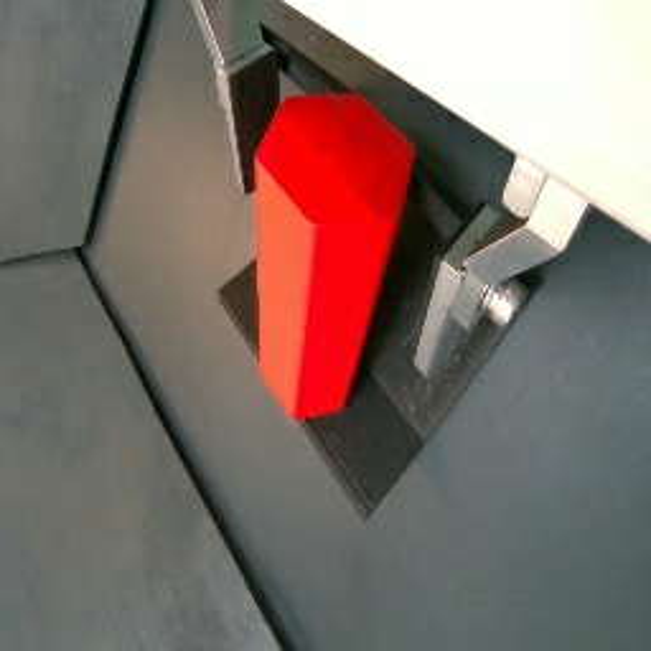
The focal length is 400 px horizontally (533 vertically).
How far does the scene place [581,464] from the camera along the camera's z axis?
0.543 feet

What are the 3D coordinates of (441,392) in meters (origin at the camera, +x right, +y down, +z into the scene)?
(0.059, 0.024, 0.189)

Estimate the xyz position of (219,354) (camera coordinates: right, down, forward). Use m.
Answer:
(-0.069, 0.015, 0.279)

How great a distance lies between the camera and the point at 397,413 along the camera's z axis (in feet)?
0.66

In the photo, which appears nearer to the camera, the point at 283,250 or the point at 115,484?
the point at 283,250

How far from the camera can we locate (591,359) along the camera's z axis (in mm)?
161

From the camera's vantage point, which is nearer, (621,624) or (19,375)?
(621,624)

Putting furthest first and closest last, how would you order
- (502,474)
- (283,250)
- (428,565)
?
1. (428,565)
2. (502,474)
3. (283,250)

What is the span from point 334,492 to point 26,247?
1.051 ft

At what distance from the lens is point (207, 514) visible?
0.28 metres

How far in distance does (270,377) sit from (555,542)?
0.458ft

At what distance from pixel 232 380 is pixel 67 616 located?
0.525 ft

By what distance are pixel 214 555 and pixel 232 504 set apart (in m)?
0.03

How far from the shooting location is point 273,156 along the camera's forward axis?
0.386 ft

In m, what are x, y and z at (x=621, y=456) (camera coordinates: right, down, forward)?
(0.122, 0.040, 0.158)

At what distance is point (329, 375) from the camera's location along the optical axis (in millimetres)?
172

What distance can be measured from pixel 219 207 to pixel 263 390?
0.10 m

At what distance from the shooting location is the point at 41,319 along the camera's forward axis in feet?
1.11

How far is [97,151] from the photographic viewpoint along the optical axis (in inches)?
12.54

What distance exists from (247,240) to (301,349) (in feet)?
0.39

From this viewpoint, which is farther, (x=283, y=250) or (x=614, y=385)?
(x=614, y=385)

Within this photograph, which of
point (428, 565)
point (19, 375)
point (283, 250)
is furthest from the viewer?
point (19, 375)

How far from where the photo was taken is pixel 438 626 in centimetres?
20.6
